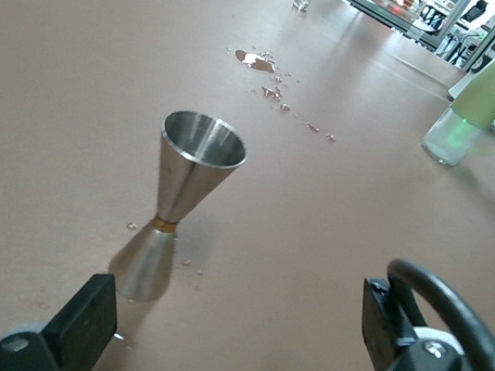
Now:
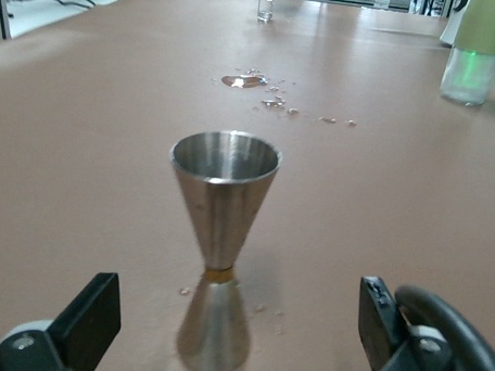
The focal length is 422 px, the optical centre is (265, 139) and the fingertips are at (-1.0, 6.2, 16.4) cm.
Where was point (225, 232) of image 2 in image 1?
[181, 196]
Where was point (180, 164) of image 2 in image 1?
[166, 130]
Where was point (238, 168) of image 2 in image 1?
[211, 150]
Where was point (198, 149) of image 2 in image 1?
[185, 122]
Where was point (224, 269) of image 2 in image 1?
[170, 222]
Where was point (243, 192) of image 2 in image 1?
[206, 173]
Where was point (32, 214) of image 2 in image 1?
[26, 112]
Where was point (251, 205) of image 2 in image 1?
[209, 184]
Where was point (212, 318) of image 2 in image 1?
[145, 256]
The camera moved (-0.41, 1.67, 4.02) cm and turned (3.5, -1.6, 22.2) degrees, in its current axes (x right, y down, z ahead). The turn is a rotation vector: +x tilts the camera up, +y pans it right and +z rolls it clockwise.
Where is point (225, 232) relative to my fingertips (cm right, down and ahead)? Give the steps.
In image 1: (181, 196)
Lens distortion: small
Without the rotation = (181, 196) rotated by (-3.5, 1.6, -22.2) degrees = (225, 247)
Shift in y = 247 - 232 = 15 px
Pixels from centre = 247 - 139 = 108 px
Depth = (focal length * move down - pixels from centre * move ahead) / shift = (422 * 1.67 - 108 * 4.02) / 15 = (704.74 - 434.16) / 15 = 270.58 / 15 = 18.0 cm
Right of the camera = (x - centre x) * depth / focal length = (225 - 265) * 18.0 / 422 = -1.7 cm
Down from the camera = (y - centre y) * depth / focal length = (232 - 139) * 18.0 / 422 = 4.0 cm
Offset = (right, down, depth) - fingertips = (-1.7, 4.0, 18.0) - (-1.0, 6.2, 16.4) = (-0.7, -2.2, 1.6) cm
If I closed now, would that point be between the fingertips? no
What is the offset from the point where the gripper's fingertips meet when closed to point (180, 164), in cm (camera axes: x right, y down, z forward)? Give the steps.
In image 1: (166, 130)
Lens distortion: small
Without the rotation = (166, 130) rotated by (-3.5, 1.6, -22.2) degrees = (187, 191)
Shift in y = 191 - 164 = 27 px
Pixels from centre = 191 - 139 = 52 px
Depth = (focal length * move down - pixels from centre * move ahead) / shift = (422 * 1.67 - 52 * 4.02) / 27 = (704.74 - 209.04) / 27 = 495.7 / 27 = 18.4 cm
Right of the camera = (x - centre x) * depth / focal length = (180 - 265) * 18.4 / 422 = -3.7 cm
Down from the camera = (y - centre y) * depth / focal length = (164 - 139) * 18.4 / 422 = 1.1 cm
Offset = (right, down, depth) - fingertips = (-3.7, 1.1, 18.4) - (-1.0, 6.2, 16.4) = (-2.7, -5.1, 2.0) cm
If I closed now, would that point be between the fingertips? no
